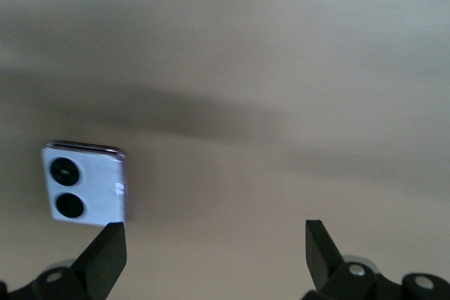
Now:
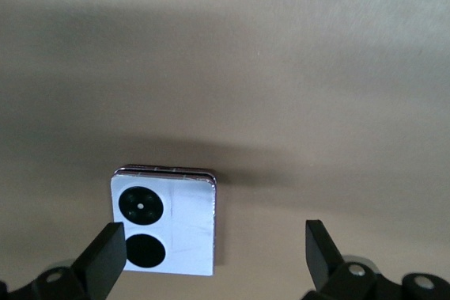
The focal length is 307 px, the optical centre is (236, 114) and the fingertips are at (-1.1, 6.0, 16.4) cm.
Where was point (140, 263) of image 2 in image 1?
[66, 213]
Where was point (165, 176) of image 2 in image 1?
[84, 151]
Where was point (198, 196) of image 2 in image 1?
[107, 168]
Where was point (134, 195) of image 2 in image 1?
[60, 164]
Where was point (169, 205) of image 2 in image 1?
[87, 173]
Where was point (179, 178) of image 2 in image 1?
[94, 153]
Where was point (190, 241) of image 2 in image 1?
[102, 200]
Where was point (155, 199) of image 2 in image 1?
[76, 168]
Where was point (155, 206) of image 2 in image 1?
[76, 173]
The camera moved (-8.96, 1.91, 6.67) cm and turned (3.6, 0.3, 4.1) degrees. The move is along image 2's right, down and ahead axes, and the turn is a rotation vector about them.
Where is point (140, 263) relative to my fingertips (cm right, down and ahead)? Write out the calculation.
Match in image 1: (66, 213)
Lens distortion: small
Corrected for the turn = (66, 213) rotated by (-3.6, -0.3, -4.1) degrees = (68, 247)
Parallax in x = 68 - 140 = -72 px
Pixels from centre = 68 - 236 = -168 px
Depth = (focal length * move right - pixels from centre * move ahead) / parallax = (307 * (-8.96) - (-168) * 6.67) / (-72) = (-2750.72 - (-1120.56)) / (-72) = -1630.16 / (-72) = 22.6 cm
Right of the camera = (x - centre x) * depth / focal length = (140 - 236) * 22.6 / 307 = -7.1 cm
Down from the camera = (y - centre y) * depth / focal length = (263 - 114) * 22.6 / 307 = 11.0 cm
Offset = (right, down, depth) - fingertips = (-7.1, 11.0, 22.6) - (-1.1, 6.0, 16.4) = (-6.0, 5.0, 6.2) cm
Between the fingers? no
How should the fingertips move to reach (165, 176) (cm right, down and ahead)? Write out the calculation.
Match in image 1: (84, 151)
Lens distortion: small
Corrected for the turn = (84, 151) rotated by (-3.6, -0.3, -4.1) degrees = (84, 182)
Parallax in x = 84 - 165 = -81 px
Pixels from centre = 84 - 236 = -152 px
Depth = (focal length * move right - pixels from centre * move ahead) / parallax = (307 * (-8.96) - (-152) * 6.67) / (-81) = (-2750.72 - (-1013.84)) / (-81) = -1736.88 / (-81) = 21.4 cm
Right of the camera = (x - centre x) * depth / focal length = (165 - 236) * 21.4 / 307 = -4.9 cm
Down from the camera = (y - centre y) * depth / focal length = (176 - 114) * 21.4 / 307 = 4.3 cm
Offset = (right, down, depth) - fingertips = (-4.9, 4.3, 21.4) - (-1.1, 6.0, 16.4) = (-3.8, -1.7, 5.0) cm
Between the fingers? no
